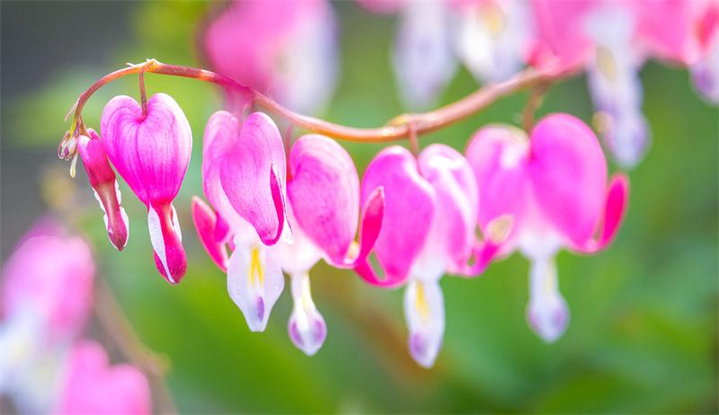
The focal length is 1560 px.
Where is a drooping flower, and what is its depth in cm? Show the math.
Pixel: (547, 202)
Endpoints: (537, 125), (562, 333)
Span in pixels = √((562 − 537)² + (333 − 125)²) = 209 px
True span ≈ 3.0 cm
Distance = focal length × true span ÷ span in pixels = 1560 × 3.0 ÷ 209 = 22.4 cm
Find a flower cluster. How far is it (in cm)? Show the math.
Pixel: (334, 201)
Endpoints: (92, 183), (613, 228)
Span in pixels = √((613 − 92)² + (228 − 183)²) = 523 px
True span ≈ 6.9 cm
Distance = focal length × true span ÷ span in pixels = 1560 × 6.9 ÷ 523 = 20.6 cm
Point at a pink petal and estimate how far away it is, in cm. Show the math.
Pixel: (398, 212)
Endpoints: (395, 145), (402, 282)
Span in pixels = √((402 − 395)² + (282 − 145)²) = 137 px
True span ≈ 1.8 cm
Distance = focal length × true span ÷ span in pixels = 1560 × 1.8 ÷ 137 = 20.5 cm
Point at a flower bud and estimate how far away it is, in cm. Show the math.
Pixel: (104, 188)
Endpoints: (88, 130), (123, 247)
Span in pixels = √((123 − 88)² + (247 − 130)²) = 122 px
True span ≈ 1.4 cm
Distance = focal length × true span ÷ span in pixels = 1560 × 1.4 ÷ 122 = 17.9 cm
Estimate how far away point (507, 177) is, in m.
0.22
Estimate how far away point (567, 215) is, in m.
0.22
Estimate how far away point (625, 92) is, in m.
0.25
